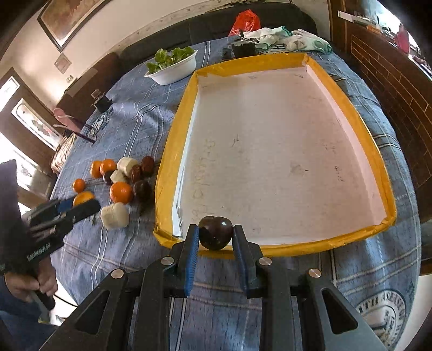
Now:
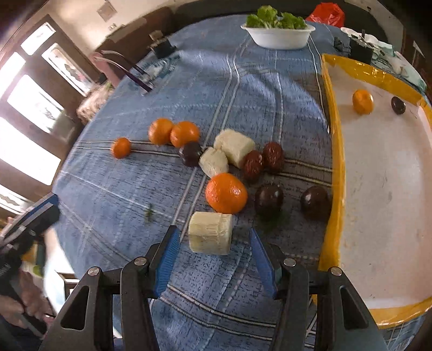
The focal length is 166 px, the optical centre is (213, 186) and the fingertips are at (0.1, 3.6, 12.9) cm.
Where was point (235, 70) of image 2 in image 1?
[139, 113]
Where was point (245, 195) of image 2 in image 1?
[129, 191]
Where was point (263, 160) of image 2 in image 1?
[139, 169]
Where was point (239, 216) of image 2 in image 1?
[131, 205]
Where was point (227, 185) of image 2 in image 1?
[117, 187]
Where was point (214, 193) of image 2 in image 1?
[112, 193]
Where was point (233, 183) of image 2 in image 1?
[120, 185]
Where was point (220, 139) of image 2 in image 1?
[119, 164]
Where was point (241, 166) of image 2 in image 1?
[130, 176]
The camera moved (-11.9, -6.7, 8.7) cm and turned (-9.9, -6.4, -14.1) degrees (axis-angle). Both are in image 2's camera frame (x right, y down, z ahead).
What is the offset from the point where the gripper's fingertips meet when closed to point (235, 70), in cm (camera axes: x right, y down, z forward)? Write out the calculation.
Match in image 1: (139, 113)
Lens distortion: too large to triangulate
Estimated depth: about 21.9 cm
Right of the camera: about 3.6 cm
Down from the camera: about -18.7 cm
Offset = (right, down, depth) - fingertips = (3.6, -18.7, 21.9) - (0.1, 3.6, 12.9) = (3.5, -22.3, 9.0) cm
Between the fingers? no
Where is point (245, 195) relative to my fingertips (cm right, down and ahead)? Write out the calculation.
Match in image 1: (129, 191)
Lens distortion: too large to triangulate
Estimated depth: about 13.7 cm
Right of the camera = (x - centre x) * depth / focal length = (245 - 213) * 13.7 / 166 = 2.6 cm
Down from the camera = (y - centre y) * depth / focal length = (195 - 186) * 13.7 / 166 = 0.7 cm
Offset = (right, down, depth) - fingertips = (2.6, 0.7, 13.7) - (0.1, 3.6, 12.9) = (2.5, -2.9, 0.8) cm
Between the fingers? no
